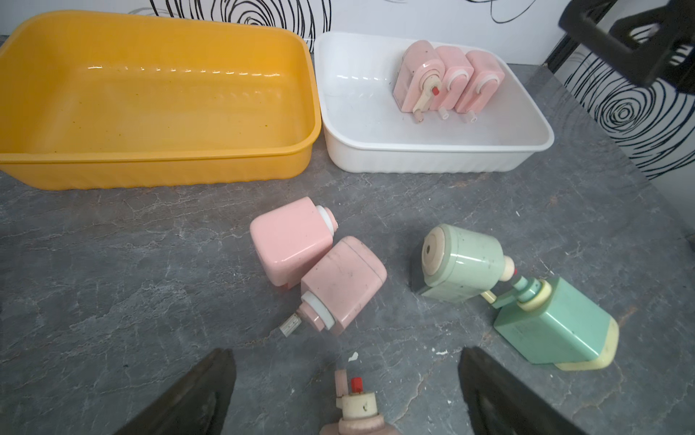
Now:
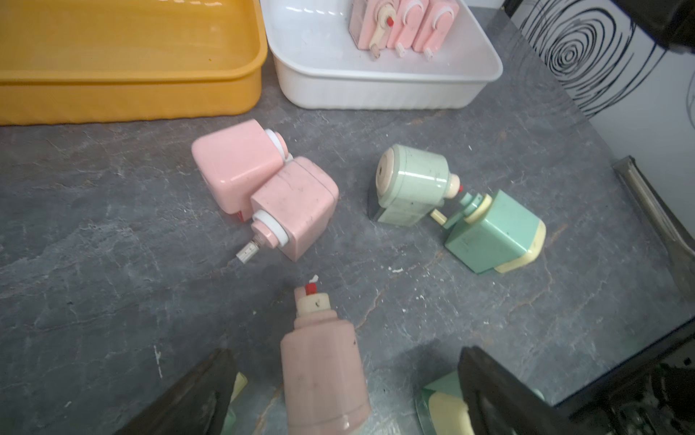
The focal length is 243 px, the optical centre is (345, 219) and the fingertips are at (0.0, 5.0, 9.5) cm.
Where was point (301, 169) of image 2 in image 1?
[351, 251]
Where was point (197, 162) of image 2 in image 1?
[254, 241]
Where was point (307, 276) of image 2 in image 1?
[347, 353]
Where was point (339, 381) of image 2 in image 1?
out of view
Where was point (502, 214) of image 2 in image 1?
[566, 308]
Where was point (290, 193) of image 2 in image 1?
[340, 278]
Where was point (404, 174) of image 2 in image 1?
[456, 259]
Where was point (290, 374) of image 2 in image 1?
out of view
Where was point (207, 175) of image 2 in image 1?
[262, 254]
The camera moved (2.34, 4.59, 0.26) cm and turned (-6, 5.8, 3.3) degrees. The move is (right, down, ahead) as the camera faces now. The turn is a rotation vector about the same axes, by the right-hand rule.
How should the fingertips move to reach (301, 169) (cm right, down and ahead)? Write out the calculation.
In image 1: (351, 251)
Lens distortion: small, but non-square pixels can throw off triangulation
Estimated depth ≈ 21.5 cm
Right of the camera ≈ -3.9 cm
Down from the camera ≈ -4.1 cm
From the fingertips = (right, down, depth) - fingertips = (-3.9, -4.1, 21.5) - (0.0, 5.0, 9.5) = (-3.9, -9.1, 12.0) cm
If I closed now, would that point be between the fingertips? no
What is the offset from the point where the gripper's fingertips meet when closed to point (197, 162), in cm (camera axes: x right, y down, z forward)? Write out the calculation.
In image 1: (254, 241)
Lens distortion: small, but non-square pixels can throw off triangulation
Estimated depth ≈ 20.4 cm
Right of the camera ≈ -12.4 cm
Down from the camera ≈ -4.5 cm
From the fingertips = (right, down, depth) - fingertips = (-12.4, -4.5, 20.4) - (0.0, 5.0, 9.5) = (-12.4, -9.5, 10.9) cm
If I closed now, would that point be between the fingertips? no
